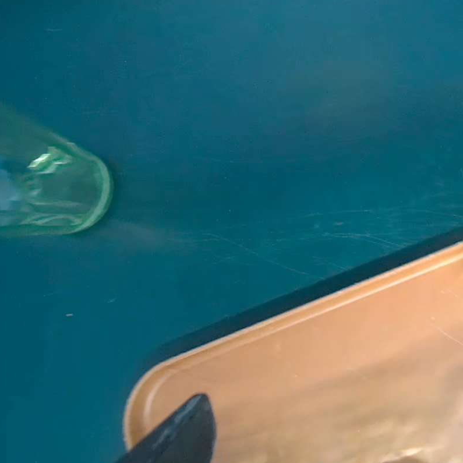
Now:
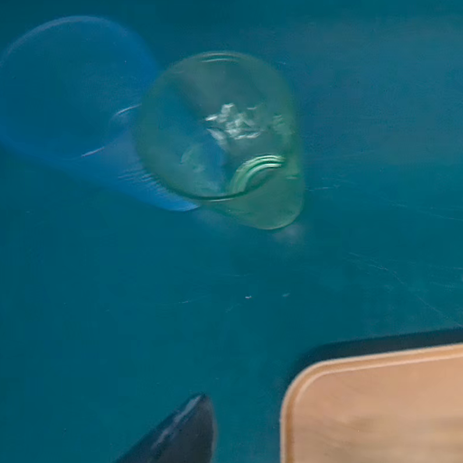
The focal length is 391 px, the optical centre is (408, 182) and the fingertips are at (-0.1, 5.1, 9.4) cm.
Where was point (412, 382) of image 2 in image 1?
[274, 355]
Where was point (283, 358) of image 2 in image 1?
[122, 369]
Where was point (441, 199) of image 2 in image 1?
[277, 142]
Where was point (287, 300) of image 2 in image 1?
[115, 305]
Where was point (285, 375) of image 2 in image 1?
[126, 388]
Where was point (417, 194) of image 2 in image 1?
[248, 144]
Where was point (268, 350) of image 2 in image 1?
[102, 366]
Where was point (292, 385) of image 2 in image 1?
[131, 397]
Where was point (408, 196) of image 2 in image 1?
[238, 149]
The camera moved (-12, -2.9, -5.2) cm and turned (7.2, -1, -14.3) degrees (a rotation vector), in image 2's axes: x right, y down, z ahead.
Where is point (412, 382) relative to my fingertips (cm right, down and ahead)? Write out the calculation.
Match in image 1: (274, 355)
Lens distortion: small
With the camera's turn undone = (274, 355) rotated by (-7.2, 1, 14.3) degrees = (227, 375)
Parallax in x = 227 − 412 = -185 px
Pixels from centre = 227 − 408 = -181 px
Depth = (focal length × move right − pixels from centre × move ahead) ÷ parallax = (391 × (-12) − (-181) × (-5.2)) ÷ (-185) = (-4692 − 941.2) ÷ (-185) = -5633.2 ÷ (-185) = 30.4 cm
Right of the camera ≈ 0.3 cm
Down from the camera ≈ 14.4 cm
From the fingertips = (right, down, depth) − fingertips = (0.3, 14.4, 30.4) − (-0.1, 5.1, 9.4) = (0.4, 9.3, 21.0) cm
Between the fingers? no
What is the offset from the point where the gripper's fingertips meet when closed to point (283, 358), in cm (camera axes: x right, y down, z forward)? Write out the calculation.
Match in image 1: (122, 369)
Lens distortion: small
With the camera's turn undone = (122, 369) rotated by (-7.2, 1, 14.3) degrees = (71, 348)
Parallax in x = 71 − 283 = -212 px
Pixels from centre = 71 − 408 = -337 px
Depth = (focal length × move right − pixels from centre × move ahead) ÷ parallax = (391 × (-12) − (-337) × (-5.2)) ÷ (-212) = (-4692 − 1752.4) ÷ (-212) = -6444.4 ÷ (-212) = 30.4 cm
Right of the camera ≈ -9.7 cm
Down from the camera ≈ 12.7 cm
From the fingertips = (right, down, depth) − fingertips = (-9.7, 12.7, 30.4) − (-0.1, 5.1, 9.4) = (-9.6, 7.6, 21.0) cm
Between the fingers? no
